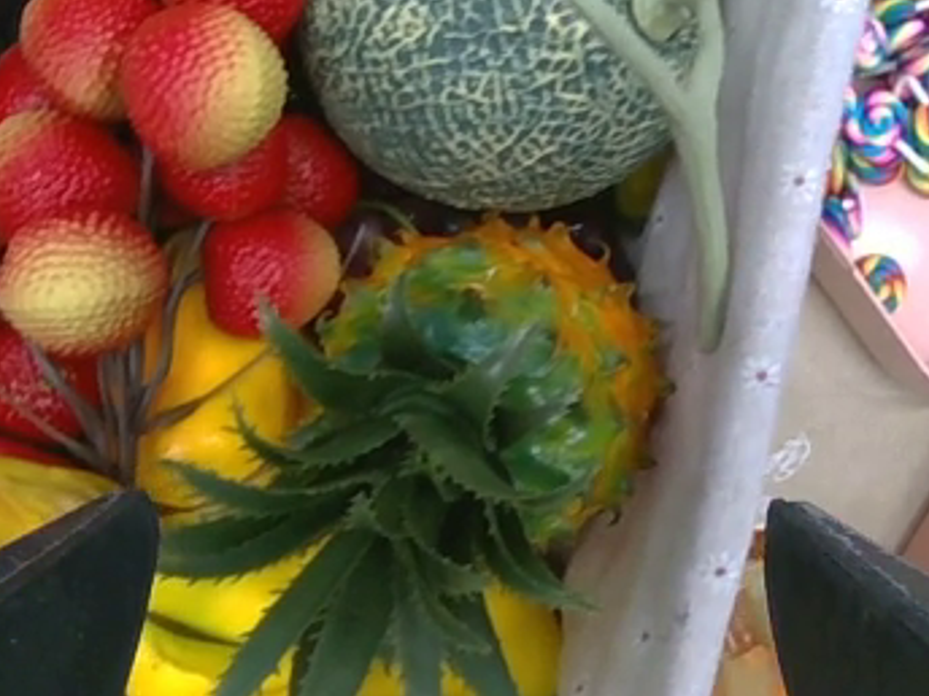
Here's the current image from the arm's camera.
(1) Where would you grab the swirl lollipop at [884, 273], its right or left side, to pull it out toward the nearest side edge of the image?
(a) right
(b) left
Solution: (a) right
(2) Suppose you stand behind the camera facing the same way. Which shoulder, left or right, is the swirl lollipop closer to?
(a) left
(b) right
Solution: (b) right
